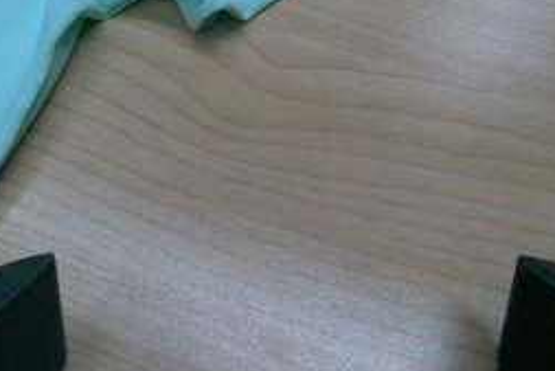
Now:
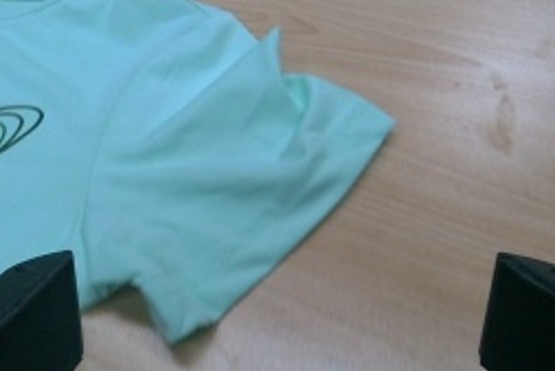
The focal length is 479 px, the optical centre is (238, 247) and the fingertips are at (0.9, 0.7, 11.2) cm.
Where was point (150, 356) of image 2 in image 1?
[179, 48]
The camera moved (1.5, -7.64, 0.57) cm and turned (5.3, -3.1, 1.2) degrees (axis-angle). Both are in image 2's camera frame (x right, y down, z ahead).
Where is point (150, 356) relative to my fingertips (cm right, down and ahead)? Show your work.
Same point in image 1: (179, 48)
Lens distortion: small
Corrected for the turn = (179, 48) rotated by (-5.3, 3.1, -1.2) degrees = (203, 100)
Disparity in y = 100 − 356 = -256 px
Pixels from centre = 100 − 247 = -147 px
Depth = (focal length × move down − pixels from centre × move ahead) / disparity = (479 × (-7.64) − (-147) × 0.57) / (-256) = (-3659.56 − (-83.79)) / (-256) = -3575.77 / (-256) = 14.0 cm
Right of the camera = (x − centre x) × depth / focal length = (150 − 238) × 14.0 / 479 = -2.6 cm
Down from the camera = (y − centre y) × depth / focal length = (356 − 247) × 14.0 / 479 = 3.2 cm
From the fingertips = (right, down, depth) − fingertips = (-2.6, 3.2, 14.0) − (0.9, 0.7, 11.2) = (-3.5, 2.5, 2.8) cm
If I closed now, would that point be between the fingertips? no
